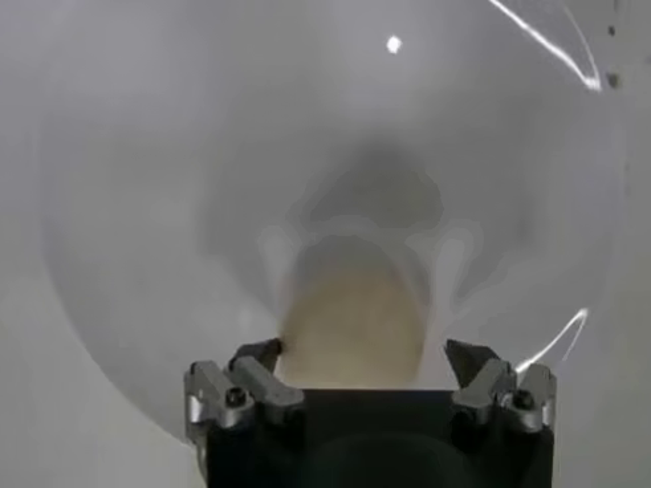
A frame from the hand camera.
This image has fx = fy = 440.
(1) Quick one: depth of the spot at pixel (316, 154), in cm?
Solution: 24.7
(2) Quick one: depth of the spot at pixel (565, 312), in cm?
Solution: 25.7
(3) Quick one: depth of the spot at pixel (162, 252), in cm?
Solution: 24.7
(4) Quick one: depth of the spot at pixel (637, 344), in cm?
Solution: 26.1
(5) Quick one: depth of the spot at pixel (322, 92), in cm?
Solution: 24.6
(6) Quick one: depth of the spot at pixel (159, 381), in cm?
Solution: 25.0
